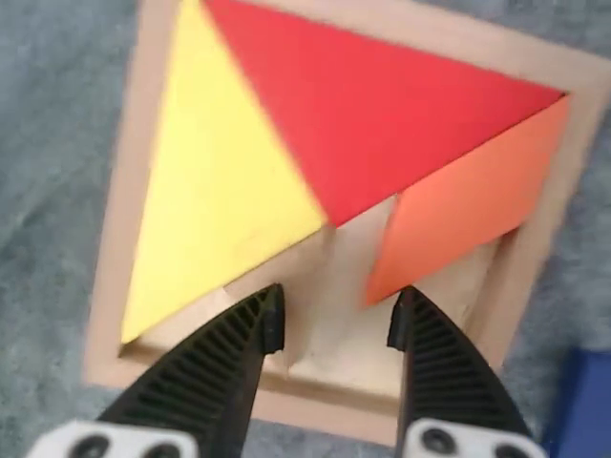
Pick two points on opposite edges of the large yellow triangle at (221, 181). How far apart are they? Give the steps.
Real size ~ 4.9 cm
Endpoints: (152, 169), (312, 198)
Apparent size = sqrt((312 - 152)**2 + (198 - 169)**2) = 163 px
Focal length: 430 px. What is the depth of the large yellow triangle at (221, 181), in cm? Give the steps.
Depth = focal length * real size / apparent size = 430 * 4.9 / 163 = 12.9 cm
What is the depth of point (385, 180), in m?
0.127
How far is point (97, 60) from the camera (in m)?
0.131
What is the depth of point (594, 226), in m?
0.127
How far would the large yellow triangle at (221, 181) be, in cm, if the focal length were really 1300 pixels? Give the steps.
Depth = focal length * real size / apparent size = 1300 * 4.9 / 163 = 39.1 cm
